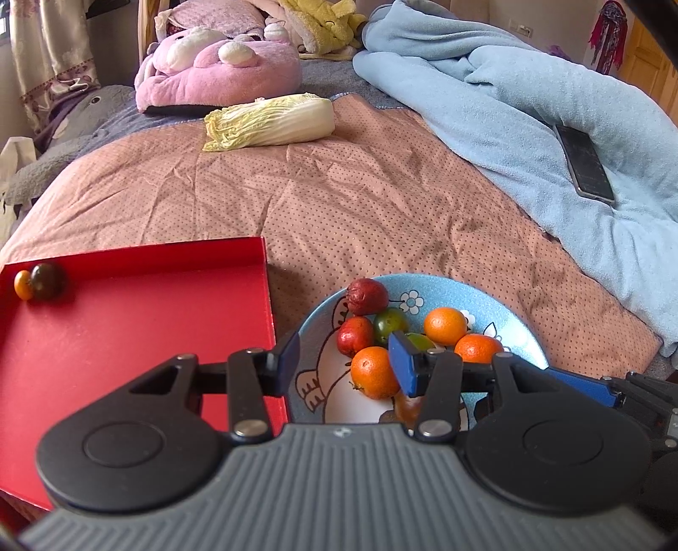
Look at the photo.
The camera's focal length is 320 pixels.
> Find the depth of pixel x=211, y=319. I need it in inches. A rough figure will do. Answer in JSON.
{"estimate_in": 10}
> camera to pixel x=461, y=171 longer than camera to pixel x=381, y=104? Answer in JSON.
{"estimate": false}
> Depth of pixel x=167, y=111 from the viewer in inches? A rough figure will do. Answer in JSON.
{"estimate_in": 20}
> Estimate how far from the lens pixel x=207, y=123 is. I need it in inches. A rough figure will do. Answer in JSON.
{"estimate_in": 18}
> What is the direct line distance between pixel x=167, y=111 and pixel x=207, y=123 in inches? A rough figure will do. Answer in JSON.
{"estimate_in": 6}
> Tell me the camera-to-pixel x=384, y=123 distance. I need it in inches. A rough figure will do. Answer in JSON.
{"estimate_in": 19}
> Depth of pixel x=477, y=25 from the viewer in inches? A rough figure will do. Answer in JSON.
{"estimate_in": 21}
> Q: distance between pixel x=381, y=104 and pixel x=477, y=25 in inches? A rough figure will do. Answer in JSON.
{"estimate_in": 13}
